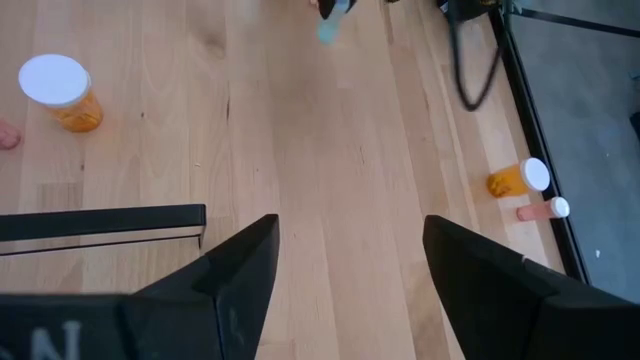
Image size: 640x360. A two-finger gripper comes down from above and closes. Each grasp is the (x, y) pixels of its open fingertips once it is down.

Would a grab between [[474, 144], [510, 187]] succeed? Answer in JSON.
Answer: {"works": false, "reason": "finger_hits_object"}

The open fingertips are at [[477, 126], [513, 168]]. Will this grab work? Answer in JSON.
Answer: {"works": false, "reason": "finger_hits_object"}

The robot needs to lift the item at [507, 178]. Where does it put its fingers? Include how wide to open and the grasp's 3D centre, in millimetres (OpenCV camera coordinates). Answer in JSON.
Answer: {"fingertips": [[508, 157], [526, 202]], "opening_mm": 66, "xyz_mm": [277, 0, 455]}

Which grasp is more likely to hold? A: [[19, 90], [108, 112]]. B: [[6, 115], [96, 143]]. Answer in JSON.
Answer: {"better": "A", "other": "slips"}

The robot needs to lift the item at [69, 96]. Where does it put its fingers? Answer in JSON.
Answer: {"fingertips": [[26, 114], [106, 82]]}

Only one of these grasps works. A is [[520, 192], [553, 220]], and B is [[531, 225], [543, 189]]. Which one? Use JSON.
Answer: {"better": "B", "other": "blocked"}

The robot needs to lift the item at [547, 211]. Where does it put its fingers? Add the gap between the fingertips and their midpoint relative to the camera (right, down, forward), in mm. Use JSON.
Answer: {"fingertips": [[536, 194], [547, 226]], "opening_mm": 48, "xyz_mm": [317, 44, 463]}

